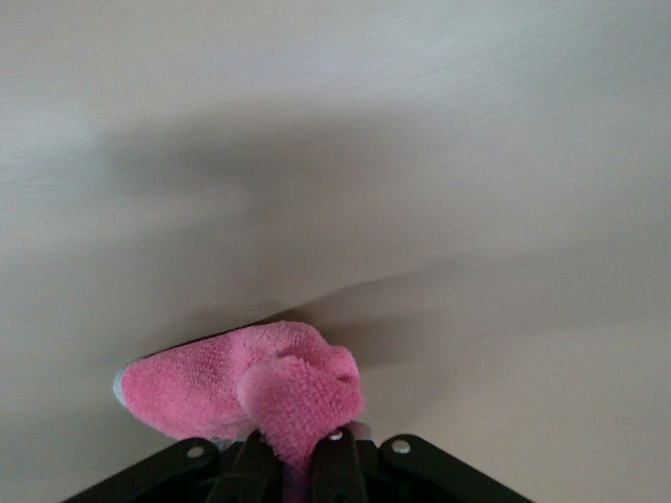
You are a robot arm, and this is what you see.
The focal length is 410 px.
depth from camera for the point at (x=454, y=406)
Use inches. The camera is 8.0in from the point at (x=454, y=406).
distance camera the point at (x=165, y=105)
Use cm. Maybe 15.9cm.
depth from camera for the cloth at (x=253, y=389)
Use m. Estimated at 0.119m.
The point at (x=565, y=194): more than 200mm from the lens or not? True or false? false
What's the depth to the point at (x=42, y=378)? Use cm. Estimated at 20.4cm.
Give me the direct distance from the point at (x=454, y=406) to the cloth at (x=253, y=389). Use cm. Roughly 12.4cm.
